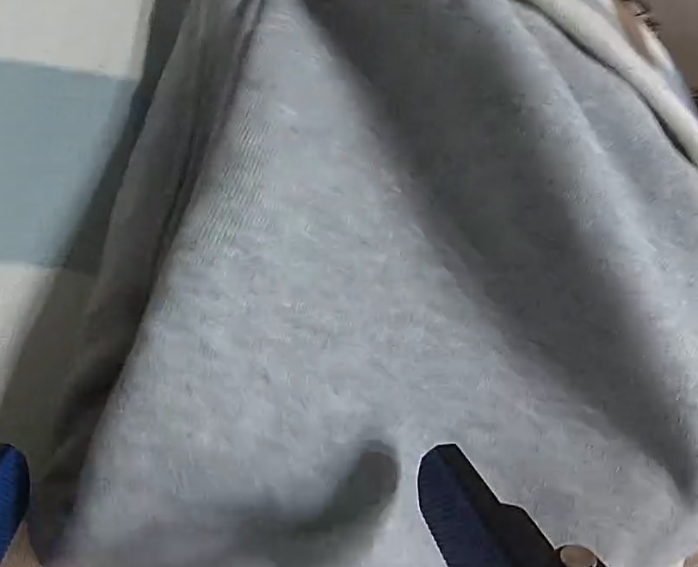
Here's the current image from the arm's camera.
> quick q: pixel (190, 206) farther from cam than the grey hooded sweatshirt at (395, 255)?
Nope.
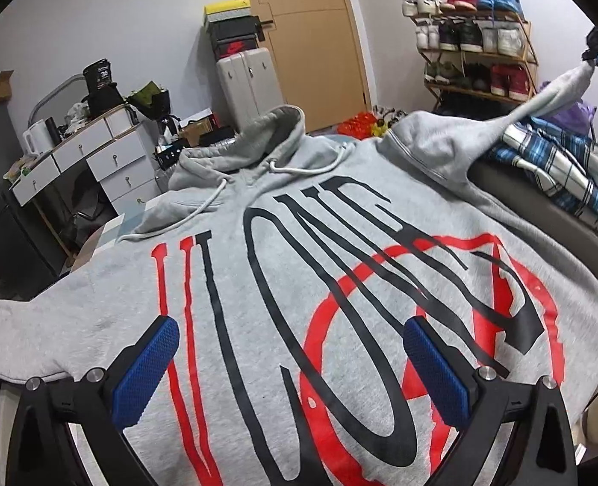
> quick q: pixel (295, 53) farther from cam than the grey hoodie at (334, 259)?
Yep.
